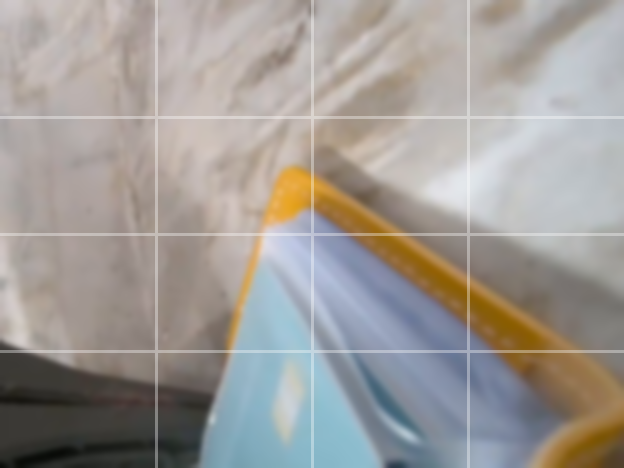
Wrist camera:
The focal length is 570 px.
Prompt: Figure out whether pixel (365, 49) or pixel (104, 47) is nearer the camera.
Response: pixel (365, 49)

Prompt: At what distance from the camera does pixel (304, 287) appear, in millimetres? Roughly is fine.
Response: 92

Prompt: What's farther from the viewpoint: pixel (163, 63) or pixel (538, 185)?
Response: pixel (163, 63)

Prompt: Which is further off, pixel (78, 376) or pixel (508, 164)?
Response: pixel (78, 376)

